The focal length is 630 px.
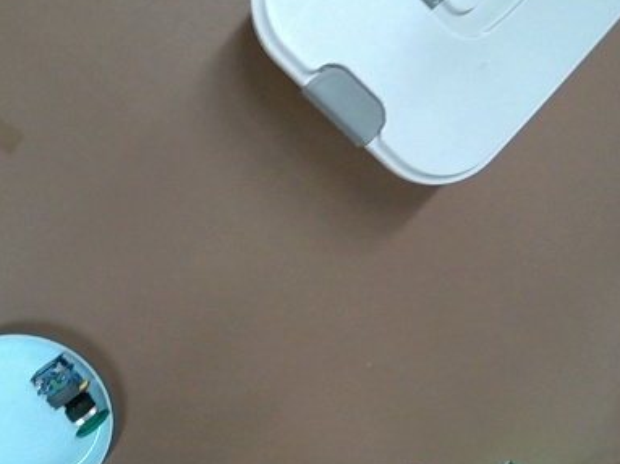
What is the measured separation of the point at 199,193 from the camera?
614mm

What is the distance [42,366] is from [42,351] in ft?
0.052

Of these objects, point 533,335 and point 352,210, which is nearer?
point 352,210

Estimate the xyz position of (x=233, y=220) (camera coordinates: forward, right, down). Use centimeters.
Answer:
(62.6, -7.7, -1.1)

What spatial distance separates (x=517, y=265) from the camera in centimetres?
69.8

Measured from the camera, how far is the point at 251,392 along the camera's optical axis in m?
0.657

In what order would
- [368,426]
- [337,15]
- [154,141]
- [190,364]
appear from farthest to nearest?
1. [368,426]
2. [190,364]
3. [154,141]
4. [337,15]

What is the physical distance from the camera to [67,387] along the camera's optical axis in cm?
58.7

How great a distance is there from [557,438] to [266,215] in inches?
17.09

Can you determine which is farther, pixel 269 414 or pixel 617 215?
pixel 617 215

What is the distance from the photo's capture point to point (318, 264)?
2.136 feet

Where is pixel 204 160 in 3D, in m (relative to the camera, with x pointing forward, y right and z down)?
(0.611, -0.104, -0.070)

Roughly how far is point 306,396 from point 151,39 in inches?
15.61

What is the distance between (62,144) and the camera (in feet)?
1.902

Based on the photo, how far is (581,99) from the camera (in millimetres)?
683

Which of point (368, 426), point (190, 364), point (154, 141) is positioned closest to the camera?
point (154, 141)

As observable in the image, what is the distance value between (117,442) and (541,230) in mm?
505

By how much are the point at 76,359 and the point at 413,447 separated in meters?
0.379

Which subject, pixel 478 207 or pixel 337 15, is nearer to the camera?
pixel 337 15

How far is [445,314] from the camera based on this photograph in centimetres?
69.0

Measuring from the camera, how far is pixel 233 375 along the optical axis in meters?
0.650

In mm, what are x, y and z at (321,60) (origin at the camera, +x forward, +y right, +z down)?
(465, 7, -126)

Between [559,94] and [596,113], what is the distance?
0.049 metres
